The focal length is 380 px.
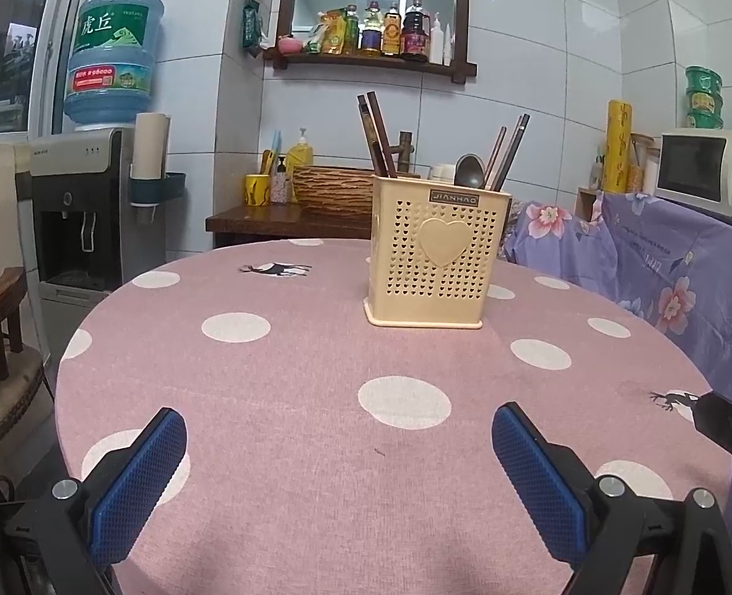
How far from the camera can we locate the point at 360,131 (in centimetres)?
130.3

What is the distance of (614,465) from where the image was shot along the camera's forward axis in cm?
21.1

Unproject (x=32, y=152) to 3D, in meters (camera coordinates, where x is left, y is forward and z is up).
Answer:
(0.868, 0.653, 0.391)

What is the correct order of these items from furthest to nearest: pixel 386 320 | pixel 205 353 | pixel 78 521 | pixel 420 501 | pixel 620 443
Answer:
pixel 386 320 > pixel 205 353 > pixel 620 443 > pixel 420 501 > pixel 78 521

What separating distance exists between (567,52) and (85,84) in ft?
5.481

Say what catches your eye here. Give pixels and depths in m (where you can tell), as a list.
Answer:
- wall shelf (371, 62): 1.151 m
- microwave (710, 166)
- beige perforated utensil holder (435, 253): 0.382 m
- round pink polka-dot table (314, 380): 0.295 m
- floral purple cloth (710, 281)
- water dispenser (91, 207)

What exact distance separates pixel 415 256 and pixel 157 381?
0.877 ft

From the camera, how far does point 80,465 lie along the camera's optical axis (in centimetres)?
16.3

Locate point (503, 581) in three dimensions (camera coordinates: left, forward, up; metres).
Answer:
(-0.069, 0.136, -0.135)

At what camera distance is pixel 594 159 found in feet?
4.256

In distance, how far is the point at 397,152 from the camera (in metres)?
1.226

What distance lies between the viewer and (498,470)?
214 mm

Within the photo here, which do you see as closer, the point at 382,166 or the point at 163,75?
the point at 382,166

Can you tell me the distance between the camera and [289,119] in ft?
4.224

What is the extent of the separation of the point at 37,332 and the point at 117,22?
2.981 ft

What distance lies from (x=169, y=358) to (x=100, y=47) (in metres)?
0.899

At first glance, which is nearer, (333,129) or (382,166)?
(382,166)

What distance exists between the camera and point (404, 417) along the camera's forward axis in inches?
10.31
